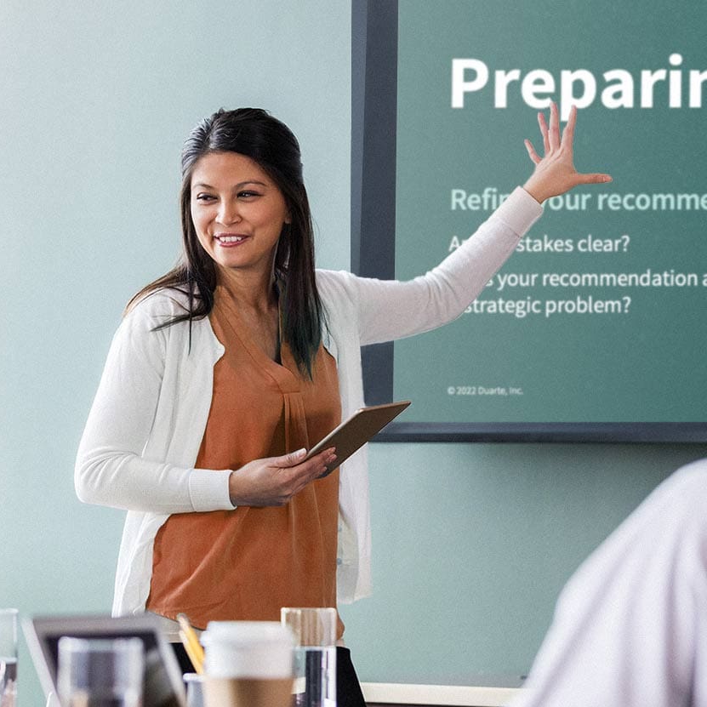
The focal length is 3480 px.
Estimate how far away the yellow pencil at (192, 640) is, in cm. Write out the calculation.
Edge pixels: (178, 614), (203, 673)
Real span across the line of sight: about 6.9 cm
Span in pixels = sqrt((203 - 178)^2 + (673 - 614)^2) = 64 px
Depth = focal length * real span / span in pixels = 3480 * 6.9 / 64 = 375.2 cm
